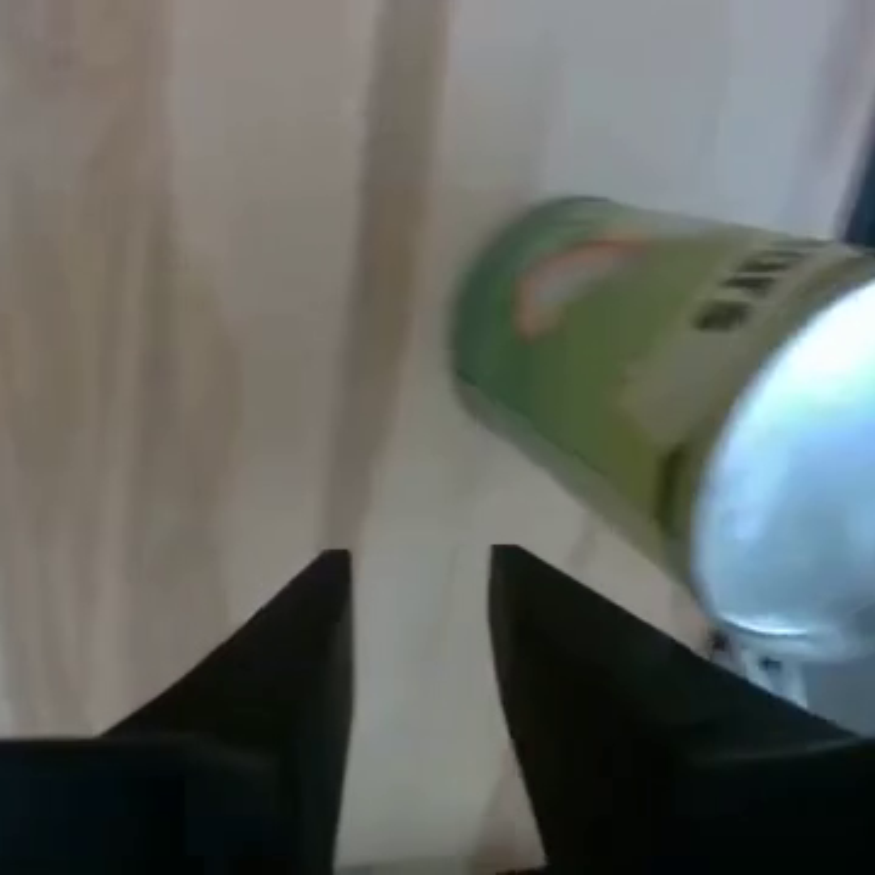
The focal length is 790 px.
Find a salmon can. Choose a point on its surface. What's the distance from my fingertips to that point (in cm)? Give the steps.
Where the fingertips would meet: pixel (420, 583), depth ~ 11.0 cm
Salmon can: pixel (769, 387), depth ~ 12.2 cm
Ahead = object depth - fingertip depth = 12.2 - 11.0 = 1.2 cm
Right of the fingertips ~ 5.6 cm
Down from the fingertips ~ -2.8 cm
Total distance = sqrt(ahead**2 + right**2 + down**2) = sqrt(1.2**2 + 5.6**2 + (-2.8)**2) = 6.4 cm
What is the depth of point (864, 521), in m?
0.141
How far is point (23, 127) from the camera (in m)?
0.163
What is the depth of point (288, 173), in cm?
18.2
